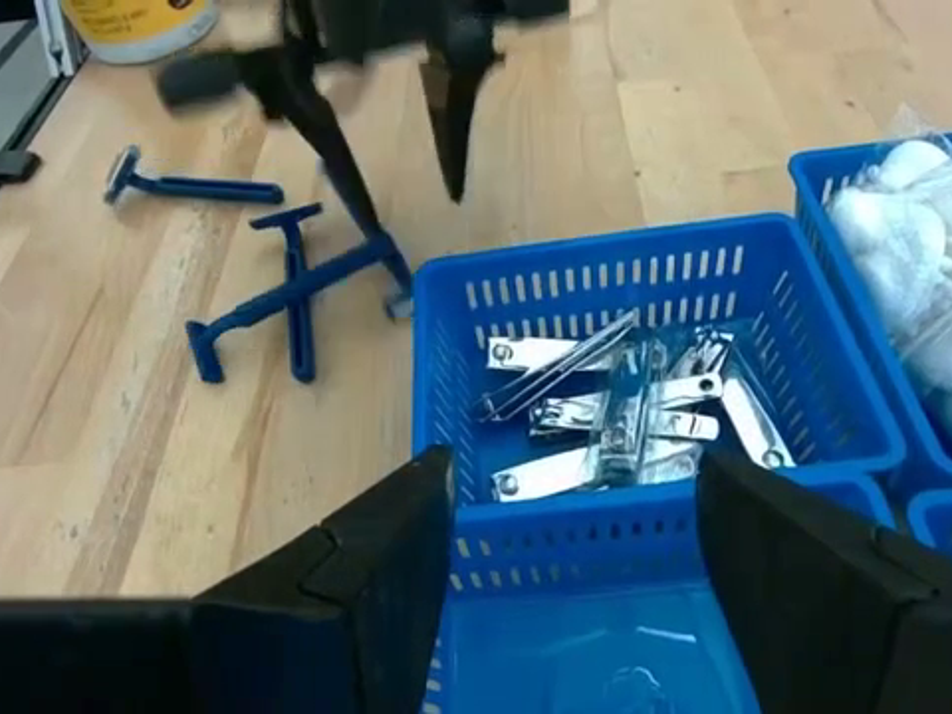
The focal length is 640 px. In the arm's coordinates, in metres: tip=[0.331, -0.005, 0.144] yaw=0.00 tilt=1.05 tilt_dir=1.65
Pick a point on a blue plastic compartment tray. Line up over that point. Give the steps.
Blue plastic compartment tray: at (582, 627)
Where the gripper would land: (596, 672)
Offset right in the picture ≈ -0.004 m
Offset up in the picture ≈ 0.014 m
Picture right, in the arm's axes = (cos(yaw), sin(yaw)) = (cos(0.00), sin(0.00)) = (1.000, 0.000)
Picture up, in the arm's axes = (-sin(yaw), cos(yaw)) = (0.000, 1.000)
Move = offset right * picture right + offset up * picture up = -0.004 * (1.000, 0.000) + 0.014 * (0.000, 1.000) = (-0.004, 0.014) m
Goal = tip + move = (0.331, -0.005) + (-0.004, 0.014) = (0.327, 0.009) m
Distance to move = sqrt((-0.004)^2 + 0.014^2) = 0.015 m
Already lined up (within 0.02 m)? 0.015 < 0.02, so yes
